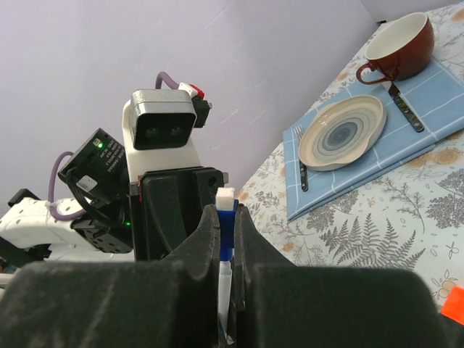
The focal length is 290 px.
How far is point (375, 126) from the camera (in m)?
0.510
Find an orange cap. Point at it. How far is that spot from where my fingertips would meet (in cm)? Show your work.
Where the fingertips would meet: pixel (229, 213), depth ≈ 14.9 cm
Orange cap: pixel (453, 307), depth ≈ 27.3 cm
Ahead = object depth - fingertip depth = 27.3 - 14.9 = 12.4 cm
Right of the fingertips ≈ 21.6 cm
Down from the fingertips ≈ 10.7 cm
Distance = sqrt(ahead^2 + right^2 + down^2) = sqrt(12.4^2 + 21.6^2 + 10.7^2) = 27.1 cm
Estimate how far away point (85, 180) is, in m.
0.256
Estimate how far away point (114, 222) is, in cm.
30.8
